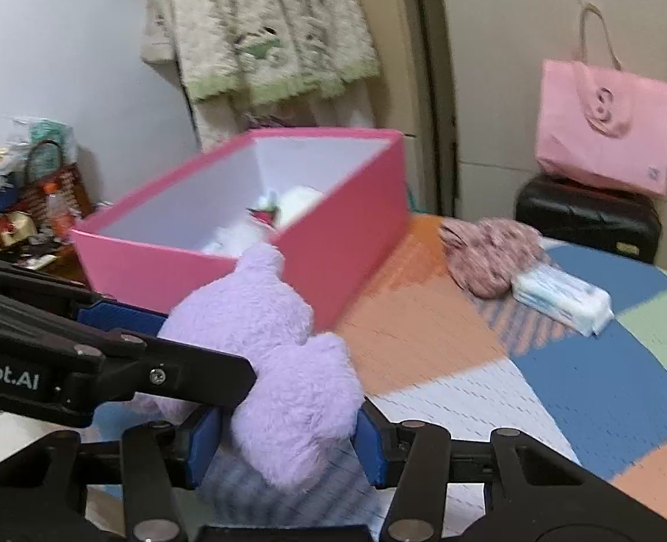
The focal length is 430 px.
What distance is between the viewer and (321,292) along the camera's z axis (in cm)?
32.6

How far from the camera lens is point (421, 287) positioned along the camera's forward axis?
386mm

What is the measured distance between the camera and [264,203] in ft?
1.864

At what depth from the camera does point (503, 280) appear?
0.338 metres

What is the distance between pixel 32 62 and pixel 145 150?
54.9 centimetres

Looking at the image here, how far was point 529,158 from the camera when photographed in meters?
1.010

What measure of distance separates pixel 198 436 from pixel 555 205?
0.918m

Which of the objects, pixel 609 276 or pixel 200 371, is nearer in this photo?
pixel 200 371

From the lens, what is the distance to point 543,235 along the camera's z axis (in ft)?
2.861

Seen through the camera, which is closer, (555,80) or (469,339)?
(469,339)

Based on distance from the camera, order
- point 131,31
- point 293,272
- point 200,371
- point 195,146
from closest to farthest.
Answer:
point 200,371
point 293,272
point 131,31
point 195,146

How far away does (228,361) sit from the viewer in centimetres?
12.9

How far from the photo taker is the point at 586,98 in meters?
0.775

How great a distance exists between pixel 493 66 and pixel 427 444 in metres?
1.083

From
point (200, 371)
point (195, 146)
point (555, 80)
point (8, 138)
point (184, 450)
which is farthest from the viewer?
point (195, 146)

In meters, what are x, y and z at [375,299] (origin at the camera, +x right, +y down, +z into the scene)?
(0.037, 0.024, 0.378)

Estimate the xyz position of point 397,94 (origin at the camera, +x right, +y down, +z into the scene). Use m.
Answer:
(0.205, -0.543, 1.245)

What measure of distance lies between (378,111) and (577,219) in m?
0.738

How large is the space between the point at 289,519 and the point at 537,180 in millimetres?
968

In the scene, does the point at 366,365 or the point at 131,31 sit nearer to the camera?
the point at 366,365

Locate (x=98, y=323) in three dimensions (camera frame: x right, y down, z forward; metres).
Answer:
(-0.103, 0.022, 0.169)

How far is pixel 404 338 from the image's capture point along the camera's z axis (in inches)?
12.97

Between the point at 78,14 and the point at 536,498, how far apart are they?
1.608 metres
